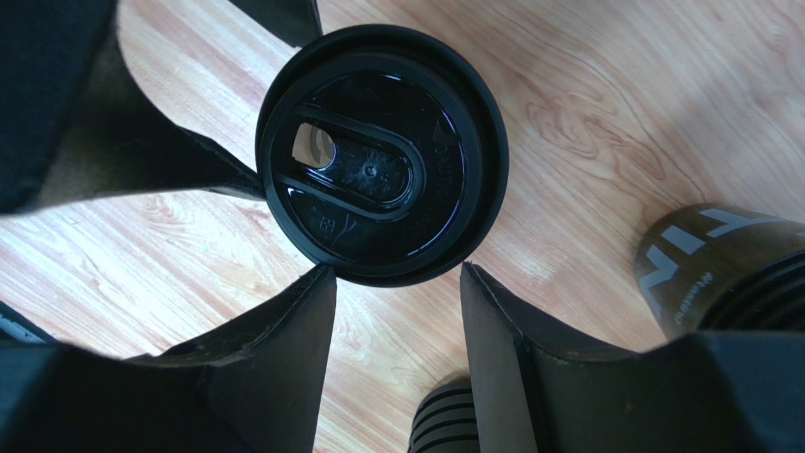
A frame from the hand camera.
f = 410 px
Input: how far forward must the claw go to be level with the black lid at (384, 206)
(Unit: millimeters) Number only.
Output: 7
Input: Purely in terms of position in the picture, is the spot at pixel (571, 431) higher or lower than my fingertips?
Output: lower
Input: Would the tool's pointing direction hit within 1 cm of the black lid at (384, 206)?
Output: no
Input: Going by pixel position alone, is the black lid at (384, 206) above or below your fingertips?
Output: above
